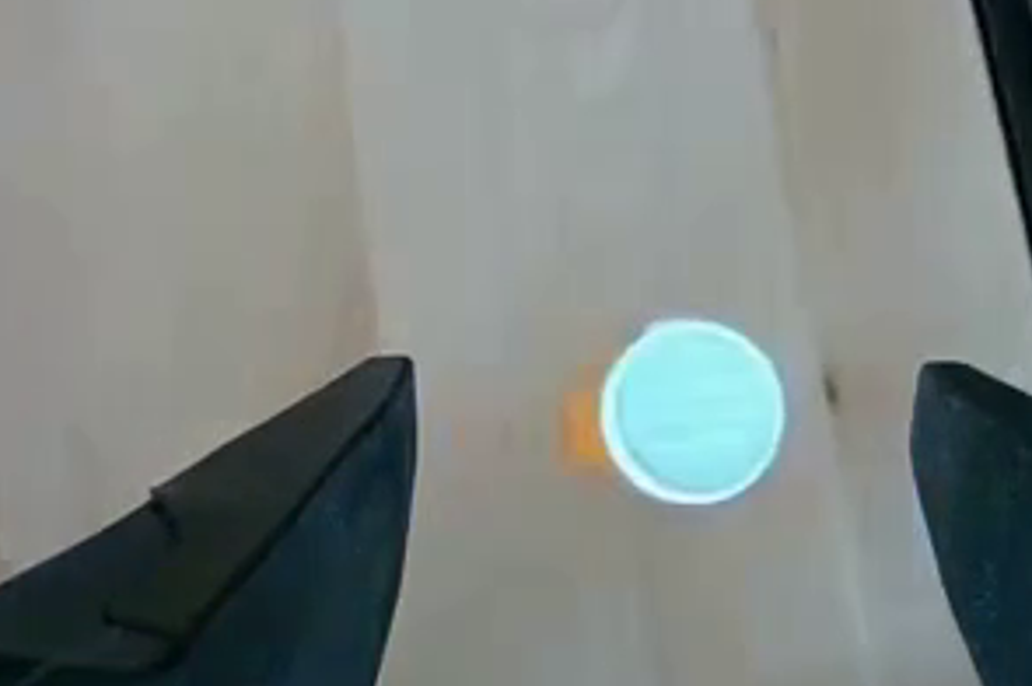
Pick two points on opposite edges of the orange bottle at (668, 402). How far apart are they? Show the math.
True span ≈ 2.8 cm
Edge pixels: (606, 371), (778, 457)
Apparent span = √((778 - 606)² + (457 - 371)²) = 192 px
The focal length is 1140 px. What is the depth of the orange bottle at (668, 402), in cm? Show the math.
Distance = focal length × true span / apparent span = 1140 × 2.8 / 192 = 16.6 cm
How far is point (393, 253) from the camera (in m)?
0.23
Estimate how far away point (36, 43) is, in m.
0.23
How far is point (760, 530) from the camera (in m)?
0.23
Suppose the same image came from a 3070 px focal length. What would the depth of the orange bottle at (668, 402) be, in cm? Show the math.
Distance = focal length × true span / apparent span = 3070 × 2.8 / 192 = 44.8 cm
